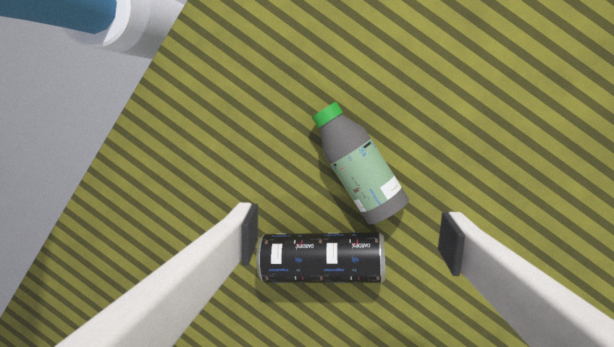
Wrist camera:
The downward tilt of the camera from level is 77°.
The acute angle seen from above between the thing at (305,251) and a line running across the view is 4°.
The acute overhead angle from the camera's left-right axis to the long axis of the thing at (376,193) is 57°.
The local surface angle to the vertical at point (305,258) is 71°.
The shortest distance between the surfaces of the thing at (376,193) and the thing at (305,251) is 11 mm.
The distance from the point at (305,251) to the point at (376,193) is 96 mm.
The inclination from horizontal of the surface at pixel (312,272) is 16°.
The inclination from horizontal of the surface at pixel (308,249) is 41°.
